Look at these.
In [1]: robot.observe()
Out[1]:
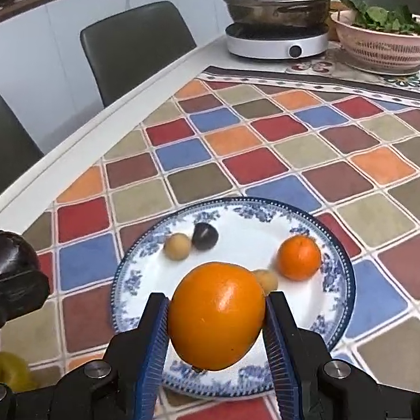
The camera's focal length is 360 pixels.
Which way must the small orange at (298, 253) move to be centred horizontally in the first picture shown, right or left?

left

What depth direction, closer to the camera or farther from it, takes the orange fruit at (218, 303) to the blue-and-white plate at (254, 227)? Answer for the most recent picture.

farther

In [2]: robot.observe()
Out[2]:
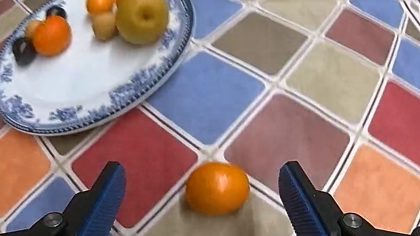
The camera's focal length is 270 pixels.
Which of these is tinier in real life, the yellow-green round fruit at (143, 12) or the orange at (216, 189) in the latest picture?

the orange

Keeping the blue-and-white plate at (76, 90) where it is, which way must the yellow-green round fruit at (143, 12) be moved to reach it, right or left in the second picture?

left

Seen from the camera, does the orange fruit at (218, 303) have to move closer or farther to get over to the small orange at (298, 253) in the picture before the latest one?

farther

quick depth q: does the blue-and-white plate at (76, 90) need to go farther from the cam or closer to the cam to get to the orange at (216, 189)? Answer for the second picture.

closer

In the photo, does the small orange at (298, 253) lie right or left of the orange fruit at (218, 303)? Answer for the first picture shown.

right

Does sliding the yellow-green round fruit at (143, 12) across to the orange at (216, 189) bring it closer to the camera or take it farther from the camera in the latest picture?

closer

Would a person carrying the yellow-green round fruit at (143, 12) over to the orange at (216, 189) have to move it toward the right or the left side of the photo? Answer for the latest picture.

right

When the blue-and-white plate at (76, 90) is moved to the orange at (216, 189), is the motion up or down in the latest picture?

down

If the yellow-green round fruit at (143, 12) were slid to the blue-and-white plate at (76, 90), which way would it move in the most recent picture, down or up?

down

